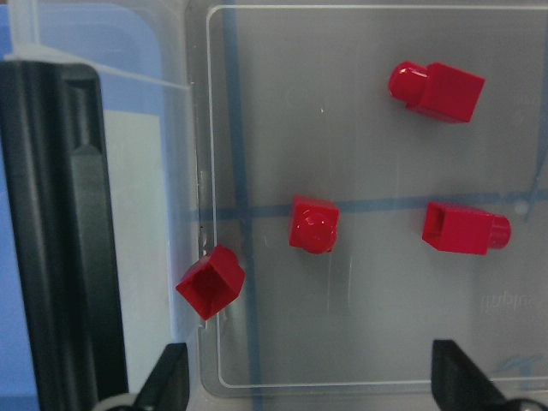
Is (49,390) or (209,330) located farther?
(209,330)

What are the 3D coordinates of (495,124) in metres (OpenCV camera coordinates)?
(0.156, -0.058, 0.284)

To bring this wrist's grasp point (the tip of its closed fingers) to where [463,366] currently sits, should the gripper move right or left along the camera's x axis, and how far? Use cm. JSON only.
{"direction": "right", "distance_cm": 4.6}

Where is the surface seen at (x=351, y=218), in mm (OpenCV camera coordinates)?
(55, 11, 297)

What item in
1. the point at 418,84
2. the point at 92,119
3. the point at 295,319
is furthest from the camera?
the point at 295,319

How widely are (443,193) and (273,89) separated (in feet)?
0.48

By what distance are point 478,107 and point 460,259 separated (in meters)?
0.11

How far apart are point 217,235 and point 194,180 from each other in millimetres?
45

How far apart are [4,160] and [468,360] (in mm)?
170

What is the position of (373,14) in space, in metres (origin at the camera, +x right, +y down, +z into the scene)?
(0.065, -0.129, 0.267)

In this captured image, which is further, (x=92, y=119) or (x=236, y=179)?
(x=236, y=179)

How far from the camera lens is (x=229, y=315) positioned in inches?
12.24

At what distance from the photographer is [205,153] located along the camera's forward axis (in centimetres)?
28.6

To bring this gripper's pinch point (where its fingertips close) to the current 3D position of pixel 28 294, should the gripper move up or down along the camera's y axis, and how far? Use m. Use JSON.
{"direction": "up", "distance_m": 0.026}

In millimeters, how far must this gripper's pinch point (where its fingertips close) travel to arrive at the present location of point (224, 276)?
127

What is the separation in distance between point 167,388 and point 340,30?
24.2 centimetres

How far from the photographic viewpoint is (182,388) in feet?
0.45

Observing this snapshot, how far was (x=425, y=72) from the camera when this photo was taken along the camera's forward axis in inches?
10.28

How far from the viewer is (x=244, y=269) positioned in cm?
29.9

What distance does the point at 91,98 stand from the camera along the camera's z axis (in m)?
0.14

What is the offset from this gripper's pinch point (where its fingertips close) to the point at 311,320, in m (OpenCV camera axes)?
(0.014, 0.032, 0.149)

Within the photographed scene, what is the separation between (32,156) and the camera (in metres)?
0.14

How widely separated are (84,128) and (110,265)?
5.3 cm

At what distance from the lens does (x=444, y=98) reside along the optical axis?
0.26 meters

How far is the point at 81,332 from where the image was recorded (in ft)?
0.50

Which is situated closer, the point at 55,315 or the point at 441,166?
the point at 55,315

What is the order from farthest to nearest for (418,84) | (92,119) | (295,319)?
(295,319) > (418,84) > (92,119)
